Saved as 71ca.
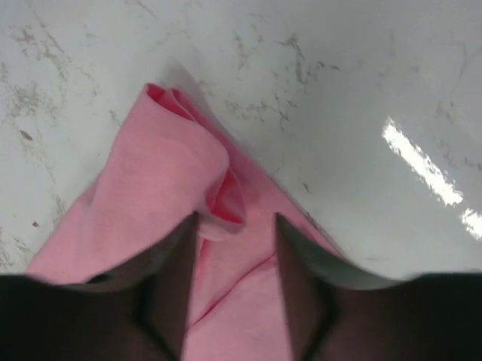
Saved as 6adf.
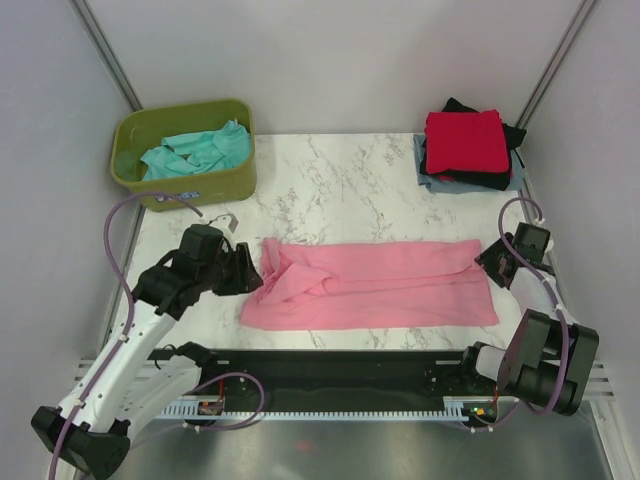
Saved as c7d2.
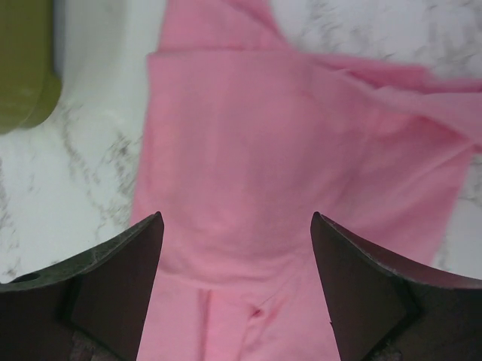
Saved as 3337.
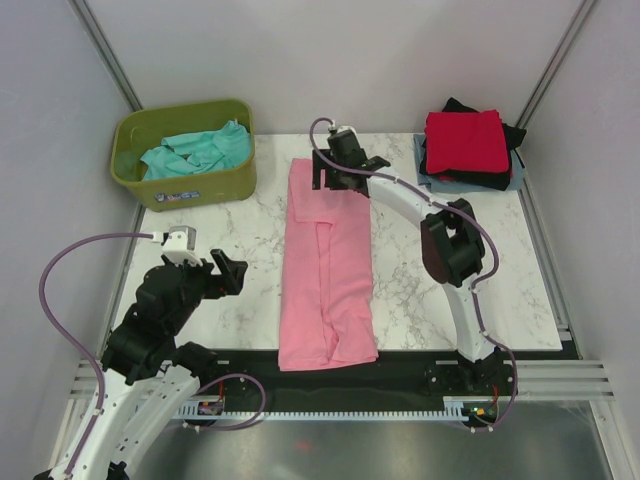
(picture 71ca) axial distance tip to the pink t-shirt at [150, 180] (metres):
0.034
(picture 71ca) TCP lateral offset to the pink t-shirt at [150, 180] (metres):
left 0.052
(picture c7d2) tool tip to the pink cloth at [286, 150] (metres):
0.099
